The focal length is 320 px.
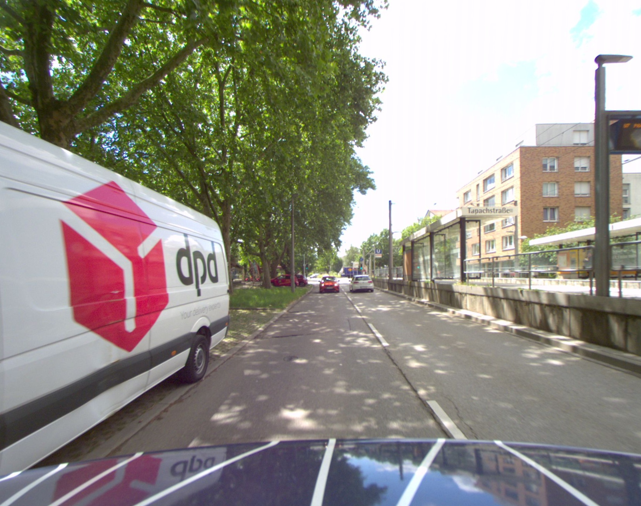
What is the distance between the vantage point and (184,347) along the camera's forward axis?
4.26 m

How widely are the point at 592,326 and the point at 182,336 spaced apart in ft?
22.0

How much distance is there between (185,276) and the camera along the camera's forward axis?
4.43 meters

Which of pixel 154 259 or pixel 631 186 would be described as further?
pixel 631 186

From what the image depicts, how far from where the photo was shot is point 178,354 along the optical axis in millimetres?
4051

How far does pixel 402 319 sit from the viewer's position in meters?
11.0

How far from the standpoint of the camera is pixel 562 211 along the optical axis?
34606mm

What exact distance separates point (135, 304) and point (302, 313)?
35.8ft

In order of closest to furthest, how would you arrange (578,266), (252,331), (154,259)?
(154,259) → (252,331) → (578,266)

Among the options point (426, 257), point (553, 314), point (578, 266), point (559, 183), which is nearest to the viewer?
point (553, 314)

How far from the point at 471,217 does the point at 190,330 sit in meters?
10.00

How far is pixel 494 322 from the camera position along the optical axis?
8839 mm

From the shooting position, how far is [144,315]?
3370mm

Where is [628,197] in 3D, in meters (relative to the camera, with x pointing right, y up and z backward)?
(35.09, 6.21, -35.85)

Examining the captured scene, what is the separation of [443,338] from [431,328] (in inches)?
59.3

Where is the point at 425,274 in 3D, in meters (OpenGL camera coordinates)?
(5.35, -1.13, -16.18)

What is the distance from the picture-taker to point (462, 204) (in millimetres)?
51277

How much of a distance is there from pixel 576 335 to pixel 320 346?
5171mm

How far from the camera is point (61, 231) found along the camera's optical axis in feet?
8.34

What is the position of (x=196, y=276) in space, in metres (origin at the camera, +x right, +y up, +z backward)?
(-1.82, -0.36, -4.83)

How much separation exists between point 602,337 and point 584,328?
0.38 metres

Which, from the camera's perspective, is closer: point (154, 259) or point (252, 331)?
point (154, 259)

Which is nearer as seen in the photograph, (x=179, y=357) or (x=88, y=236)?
(x=88, y=236)
